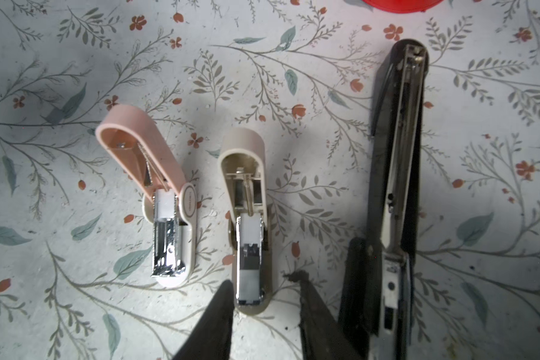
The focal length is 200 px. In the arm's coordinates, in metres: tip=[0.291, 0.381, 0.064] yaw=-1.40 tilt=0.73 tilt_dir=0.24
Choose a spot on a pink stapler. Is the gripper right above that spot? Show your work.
Pink stapler: pixel (144, 143)
Spot straight below the gripper: (267, 276)
Offset right in the picture ≈ -0.059 m
Offset up in the picture ≈ 0.065 m
Picture right, in the arm's axes = (cos(yaw), sin(yaw)) = (cos(-1.40), sin(-1.40)) = (0.170, -0.985)
Picture up, in the arm's axes = (-sin(yaw), cos(yaw)) = (0.985, 0.170)
Move = offset right * picture right + offset up * picture up = -0.059 * (0.170, -0.985) + 0.065 * (0.985, 0.170) = (0.054, 0.069) m
Target = tip + move = (0.291, 0.381) + (0.054, 0.069) = (0.345, 0.450) m
Distance to move = sqrt(0.054^2 + 0.069^2) = 0.088 m
Lined up (within 0.02 m)? 0.088 >= 0.02, so no
